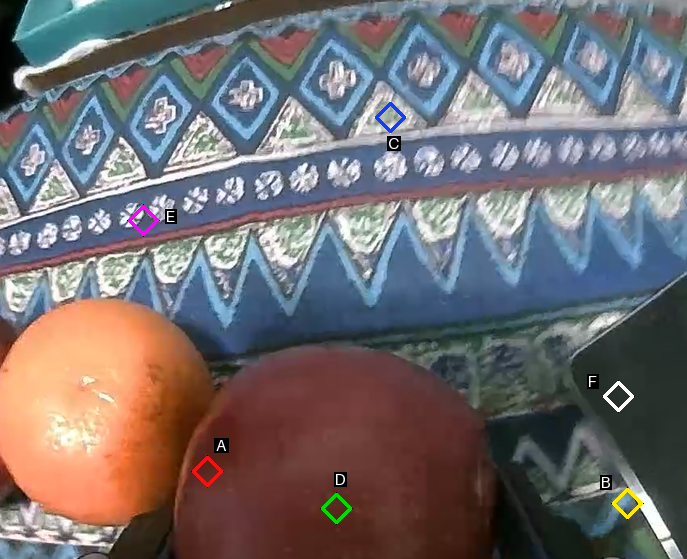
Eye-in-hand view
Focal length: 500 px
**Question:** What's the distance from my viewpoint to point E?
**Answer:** 18 cm

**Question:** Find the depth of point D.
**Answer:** 8 cm

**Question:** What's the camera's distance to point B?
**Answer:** 12 cm

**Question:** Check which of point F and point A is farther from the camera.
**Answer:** point F

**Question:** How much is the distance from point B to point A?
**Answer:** 12 cm

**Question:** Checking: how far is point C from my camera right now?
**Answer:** 18 cm

